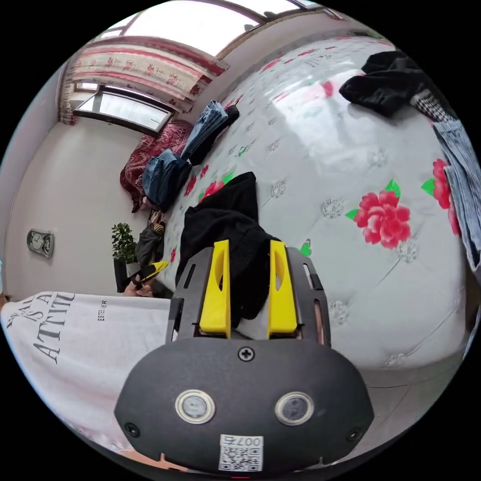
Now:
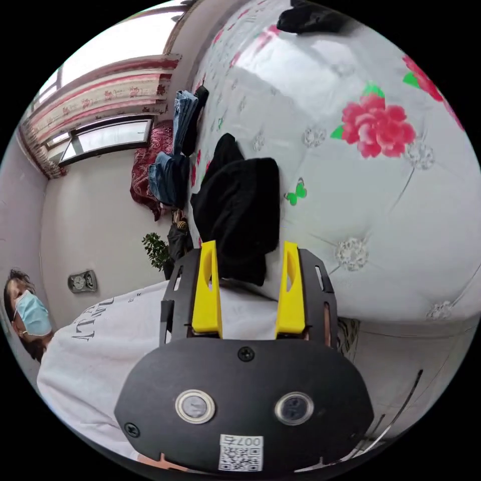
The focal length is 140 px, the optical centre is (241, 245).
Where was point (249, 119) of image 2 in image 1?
[274, 164]
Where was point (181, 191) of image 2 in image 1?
[171, 195]
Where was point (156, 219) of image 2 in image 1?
[133, 211]
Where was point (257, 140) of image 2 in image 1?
[278, 187]
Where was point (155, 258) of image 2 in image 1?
[118, 251]
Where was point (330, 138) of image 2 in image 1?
[345, 216]
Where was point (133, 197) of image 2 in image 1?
[121, 180]
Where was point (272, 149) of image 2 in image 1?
[289, 201]
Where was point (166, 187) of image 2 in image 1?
[159, 186]
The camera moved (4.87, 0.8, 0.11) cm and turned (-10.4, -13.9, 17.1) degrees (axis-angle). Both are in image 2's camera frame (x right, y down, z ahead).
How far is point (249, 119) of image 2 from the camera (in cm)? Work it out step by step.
Same point in image 1: (274, 164)
Lens distortion: too large to triangulate
Depth by eye ≈ 19.6 cm
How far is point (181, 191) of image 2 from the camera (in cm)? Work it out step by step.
Same point in image 1: (171, 195)
Lens distortion: too large to triangulate
Depth by eye ≈ 84.2 cm
